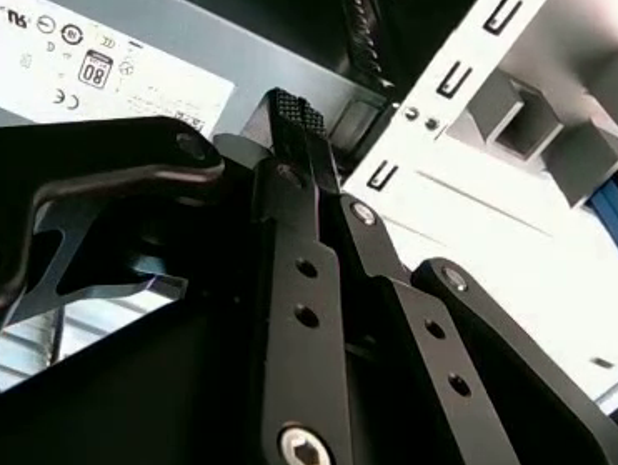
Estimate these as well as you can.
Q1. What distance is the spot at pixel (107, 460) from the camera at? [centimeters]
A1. 6.3

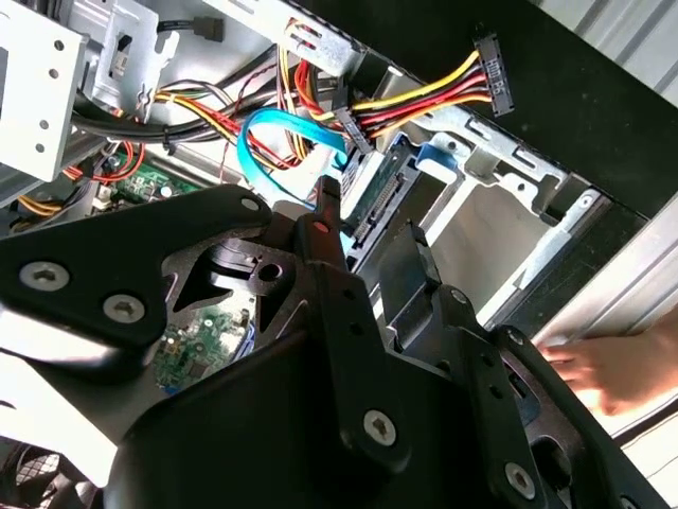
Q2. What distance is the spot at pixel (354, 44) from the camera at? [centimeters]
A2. 13.5

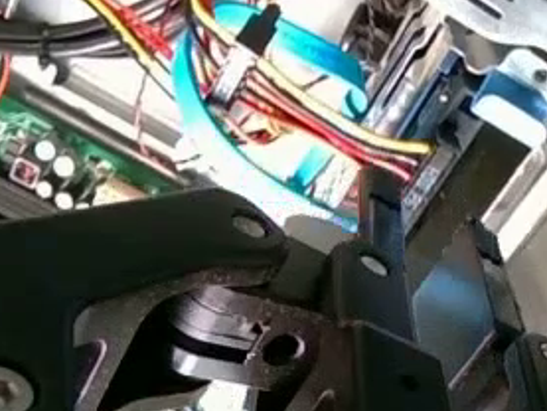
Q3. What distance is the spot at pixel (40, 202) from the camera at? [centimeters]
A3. 35.5

